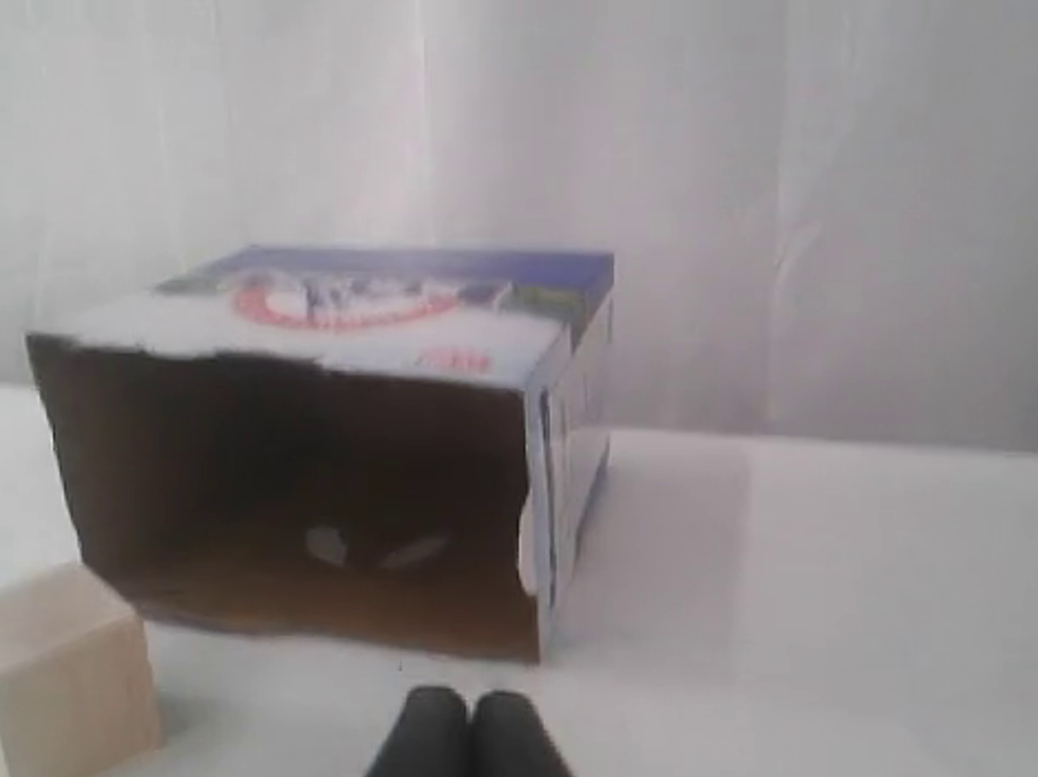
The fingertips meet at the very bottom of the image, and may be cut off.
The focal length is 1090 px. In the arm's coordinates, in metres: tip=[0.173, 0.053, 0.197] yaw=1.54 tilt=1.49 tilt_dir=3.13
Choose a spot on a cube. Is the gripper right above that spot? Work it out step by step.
Cube: at (54, 678)
Going straight down, the gripper lands: below the picture
Gap right in the picture ~ -0.169 m
Gap up in the picture ~ 0.248 m
Picture right, in the arm's axes = (cos(yaw), sin(yaw)) = (cos(1.54), sin(1.54)) = (0.031, 1.000)
Picture up, in the arm's axes = (-sin(yaw), cos(yaw)) = (-1.000, 0.031)
Move = gap right * picture right + gap up * picture up = -0.169 * (0.031, 1.000) + 0.248 * (-1.000, 0.031) = (-0.253, -0.161) m
Goal = tip + move = (0.173, 0.053) + (-0.253, -0.161) = (-0.080, -0.108) m
Length of the move = sqrt((-0.253)**2 + (-0.161)**2) = 0.300 m
Lined up (within 0.02 m)? 0.300 >= 0.02, so no
